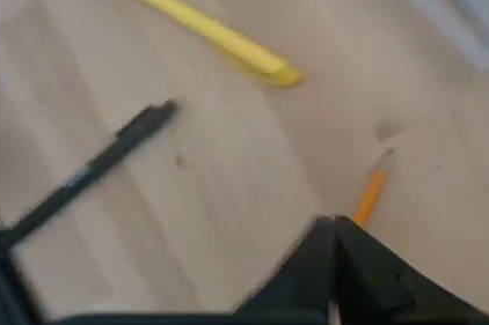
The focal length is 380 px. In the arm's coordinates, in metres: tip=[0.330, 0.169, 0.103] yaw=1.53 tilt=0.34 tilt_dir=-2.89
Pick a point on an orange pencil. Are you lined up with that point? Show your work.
Orange pencil: pixel (376, 182)
Going straight down, the gripper lands at: (334, 195)
Gap right in the image ~ 0.024 m
Gap up in the image ~ 0.008 m
Image right, in the arm's axes = (cos(yaw), sin(yaw)) = (cos(1.53), sin(1.53)) = (0.041, 0.999)
Image up, in the arm's axes = (-sin(yaw), cos(yaw)) = (-0.999, 0.041)
Move = gap right * image right + gap up * image up = 0.024 * (0.041, 0.999) + 0.008 * (-0.999, 0.041) = (-0.007, 0.024) m
Target = tip + move = (0.330, 0.169) + (-0.007, 0.024) = (0.323, 0.193) m
Length of the move = sqrt((-0.007)**2 + 0.024**2) = 0.025 m
Lined up (within 0.02 m)? 0.025 >= 0.02, so no
